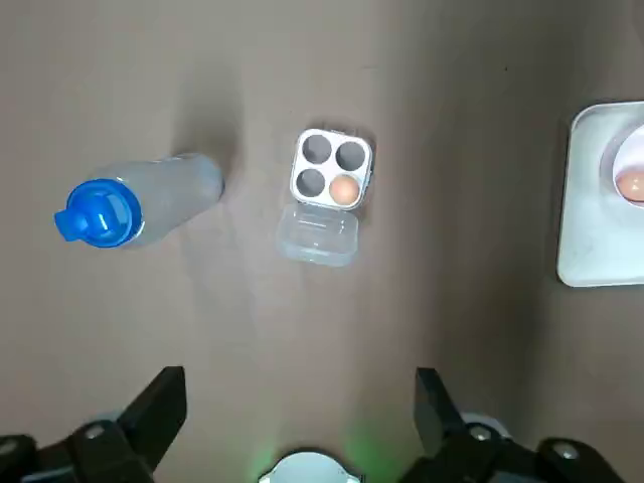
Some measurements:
The forward offset of the bottle located at (131, 203) from the gripper's fingertips along the approach axis is two hundred eight millimetres.
To line the gripper up with the bottle located at (131, 203) in its own frame, it must move sixty-four millimetres up.
Centering the tool tip on the bottle located at (131, 203) calls for a sideways translation of one hundred seventy-two millimetres to the left.
